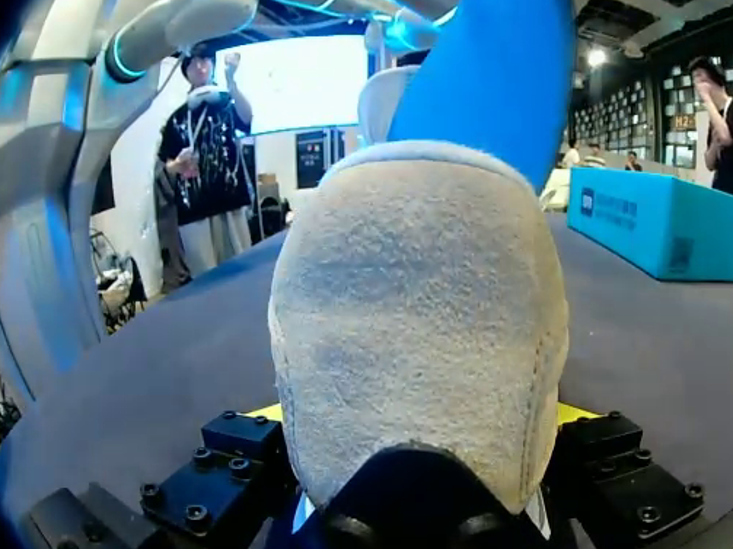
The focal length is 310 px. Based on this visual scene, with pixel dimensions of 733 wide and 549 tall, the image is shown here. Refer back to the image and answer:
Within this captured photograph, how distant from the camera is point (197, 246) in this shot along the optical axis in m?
1.325

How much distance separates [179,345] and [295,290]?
0.229 metres

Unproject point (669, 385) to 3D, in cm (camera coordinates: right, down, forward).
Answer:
(18.9, 7.1, 11.3)

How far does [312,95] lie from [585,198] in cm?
172.6

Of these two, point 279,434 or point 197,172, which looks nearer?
point 279,434

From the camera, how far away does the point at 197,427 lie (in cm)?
14.1

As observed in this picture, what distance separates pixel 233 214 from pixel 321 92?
93.3 centimetres

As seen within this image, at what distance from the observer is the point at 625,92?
401.2 cm

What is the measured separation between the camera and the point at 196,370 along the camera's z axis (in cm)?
19.5

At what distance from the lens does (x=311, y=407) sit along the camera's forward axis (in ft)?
0.198

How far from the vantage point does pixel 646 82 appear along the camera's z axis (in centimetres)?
352.1

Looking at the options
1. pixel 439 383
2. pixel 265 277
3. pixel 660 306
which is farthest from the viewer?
pixel 265 277

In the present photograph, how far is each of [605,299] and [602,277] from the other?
0.077 meters

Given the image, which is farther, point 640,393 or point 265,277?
point 265,277

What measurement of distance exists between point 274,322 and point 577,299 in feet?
0.950

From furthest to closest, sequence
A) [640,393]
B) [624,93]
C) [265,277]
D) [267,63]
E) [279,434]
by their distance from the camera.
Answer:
[624,93] → [267,63] → [265,277] → [640,393] → [279,434]

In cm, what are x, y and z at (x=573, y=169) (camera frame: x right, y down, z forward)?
(43.8, -23.9, 52.8)

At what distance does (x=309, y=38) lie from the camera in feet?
4.956

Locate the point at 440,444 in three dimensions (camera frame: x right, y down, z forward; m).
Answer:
(0.013, 0.033, 0.052)

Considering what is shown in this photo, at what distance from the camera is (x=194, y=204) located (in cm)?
125.4

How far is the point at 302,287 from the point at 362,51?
82.22 inches

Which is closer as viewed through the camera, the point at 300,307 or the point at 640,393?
the point at 300,307

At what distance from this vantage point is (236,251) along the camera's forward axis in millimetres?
1481
